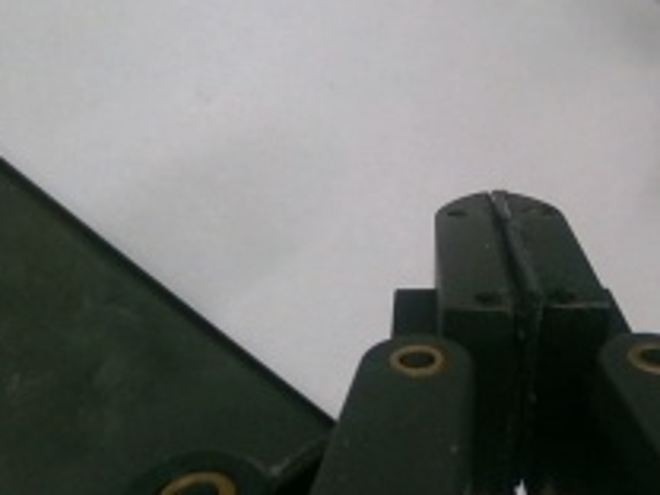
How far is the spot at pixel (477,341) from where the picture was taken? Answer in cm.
7.7 centimeters.

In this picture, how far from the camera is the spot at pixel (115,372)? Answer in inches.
5.4 inches.

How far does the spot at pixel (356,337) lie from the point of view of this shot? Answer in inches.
6.5 inches.

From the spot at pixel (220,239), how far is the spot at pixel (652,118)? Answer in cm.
16.0 centimeters.

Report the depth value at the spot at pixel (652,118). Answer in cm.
23.1 centimeters.

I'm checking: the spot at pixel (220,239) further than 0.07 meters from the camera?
Yes.

